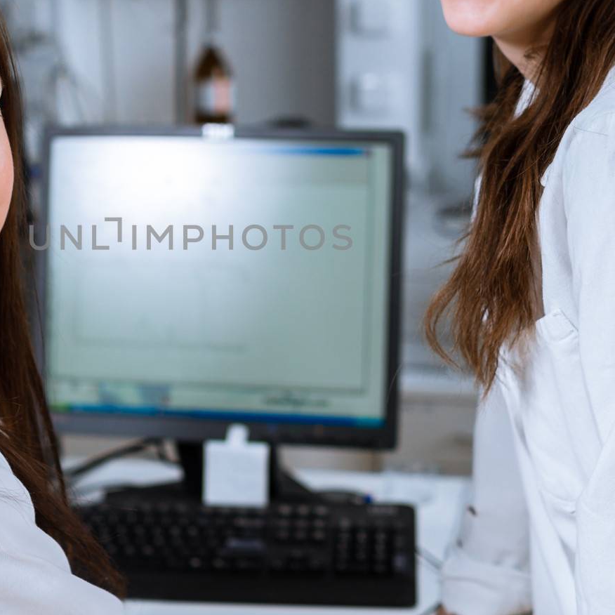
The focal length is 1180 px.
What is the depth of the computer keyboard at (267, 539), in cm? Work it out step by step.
Endpoints: (93, 535), (416, 546)
True span ≈ 33.9 cm
Apparent span = sqrt((416 - 93)^2 + (546 - 535)^2) = 323 px
Distance from the camera = focal length * true span / apparent span = 1180 * 33.9 / 323 = 123.8 cm
